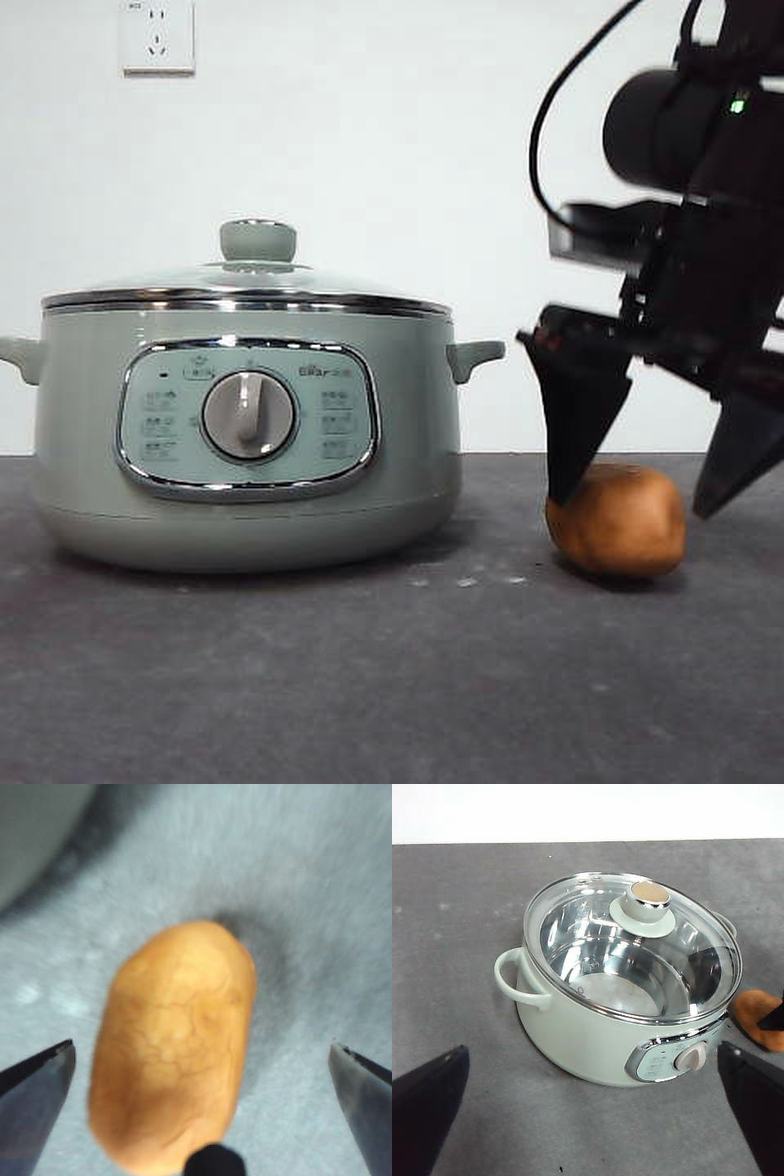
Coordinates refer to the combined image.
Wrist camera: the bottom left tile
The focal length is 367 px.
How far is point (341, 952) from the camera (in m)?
0.16
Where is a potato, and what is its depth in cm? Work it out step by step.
Pixel: (174, 1045)
Opposite edges: (98, 1036), (244, 1060)
Apparent size = √((244 − 98)² + (1060 − 1036)²) = 148 px
Real size ≈ 5.0 cm
Depth = focal length × real size ÷ apparent size = 367 × 5.0 ÷ 148 = 12.4 cm
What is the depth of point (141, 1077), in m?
0.12
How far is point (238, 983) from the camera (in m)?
0.12
